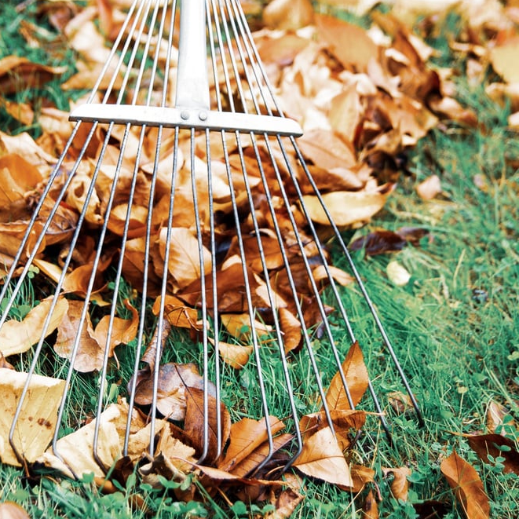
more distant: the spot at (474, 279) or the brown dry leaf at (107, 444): the spot at (474, 279)
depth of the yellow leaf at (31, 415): 78.2cm
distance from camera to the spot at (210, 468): 76.6cm
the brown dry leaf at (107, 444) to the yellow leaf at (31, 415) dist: 6.7cm
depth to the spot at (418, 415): 83.5cm
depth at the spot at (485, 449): 81.1cm
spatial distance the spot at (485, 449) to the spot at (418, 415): 6.2cm
